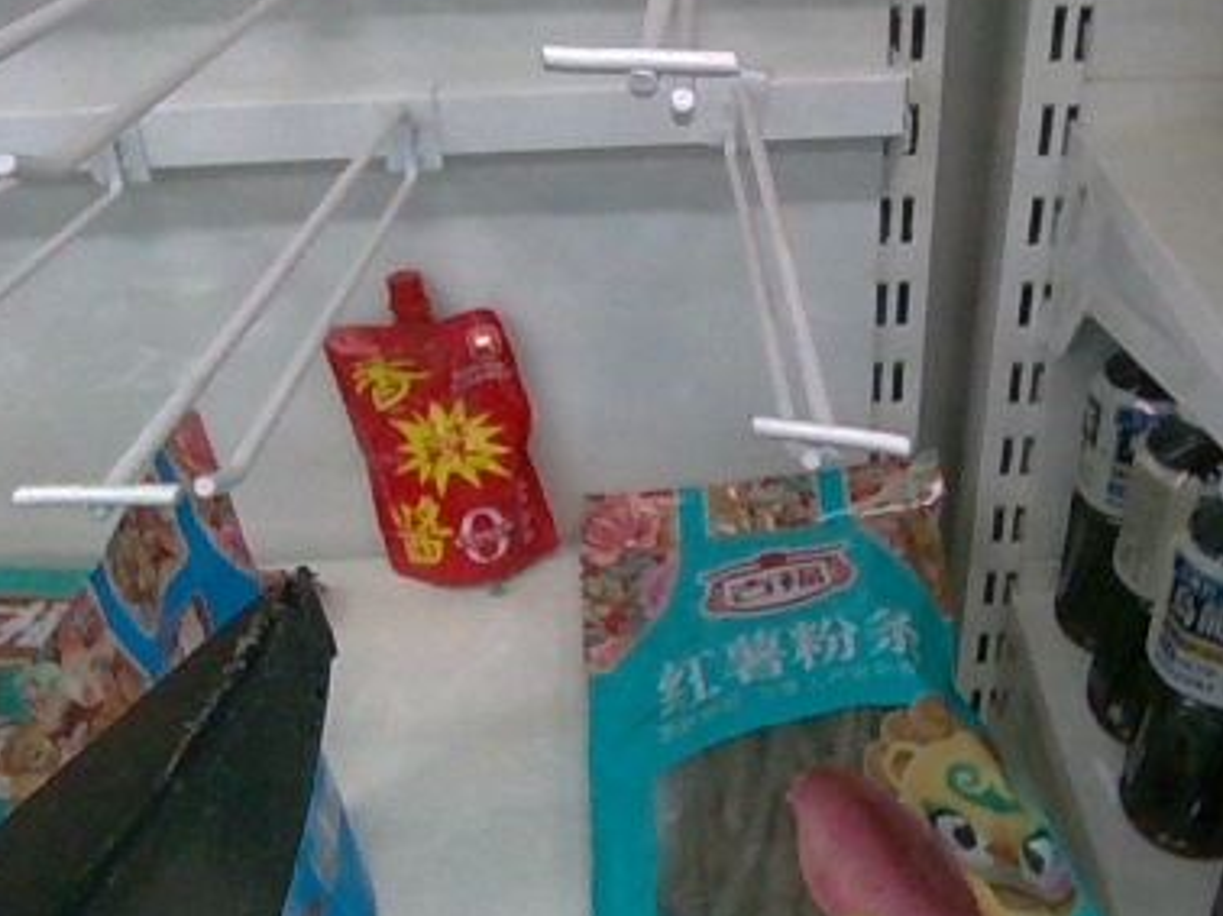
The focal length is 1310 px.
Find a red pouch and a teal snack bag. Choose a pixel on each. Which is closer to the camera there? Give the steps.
Red pouch: pixel (431, 383), depth ≈ 66.3 cm
Teal snack bag: pixel (833, 901), depth ≈ 47.8 cm
Depths: 47.8 < 66.3
Answer: teal snack bag
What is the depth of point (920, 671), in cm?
57.7
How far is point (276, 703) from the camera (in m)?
0.089
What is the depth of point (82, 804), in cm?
7.4
